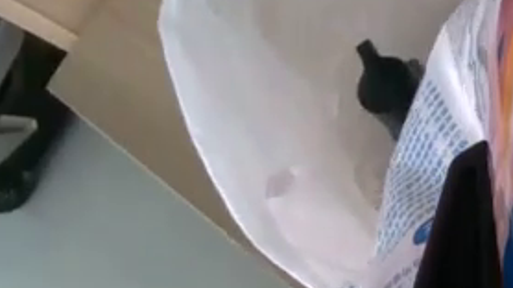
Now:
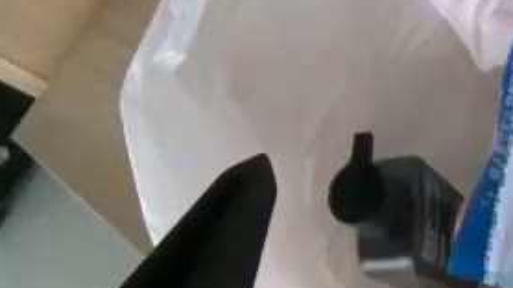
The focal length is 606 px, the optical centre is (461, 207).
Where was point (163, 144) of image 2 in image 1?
[199, 65]
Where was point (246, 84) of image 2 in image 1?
[274, 10]
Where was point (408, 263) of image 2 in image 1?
hidden
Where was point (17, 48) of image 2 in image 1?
[49, 2]
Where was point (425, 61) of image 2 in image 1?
out of view
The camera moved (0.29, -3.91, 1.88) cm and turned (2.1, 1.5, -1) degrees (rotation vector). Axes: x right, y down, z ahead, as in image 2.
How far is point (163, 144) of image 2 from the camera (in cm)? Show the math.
Same point in image 1: (199, 65)
Lens distortion: small
With the camera's turn undone = (199, 65) rotated by (-2.1, -1.5, 1) degrees = (185, 82)
Disparity in y = 82 - 144 = -62 px
Pixels from centre = 82 - 207 = -125 px
Depth = (focal length * move down - pixels from centre * move ahead) / disparity = (606 * (-3.91) - (-125) * 1.88) / (-62) = (-2369.46 - (-235)) / (-62) = -2134.46 / (-62) = 34.4 cm
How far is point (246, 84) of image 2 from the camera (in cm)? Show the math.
Same point in image 1: (274, 10)
Lens distortion: small
With the camera's turn undone = (274, 10) rotated by (-2.1, -1.5, 1) degrees = (262, 29)
Disparity in y = 29 - 84 = -55 px
Pixels from centre = 29 - 207 = -178 px
Depth = (focal length * move down - pixels from centre * move ahead) / disparity = (606 * (-3.91) - (-178) * 1.88) / (-55) = (-2369.46 - (-334.64)) / (-55) = -2034.82 / (-55) = 37.0 cm
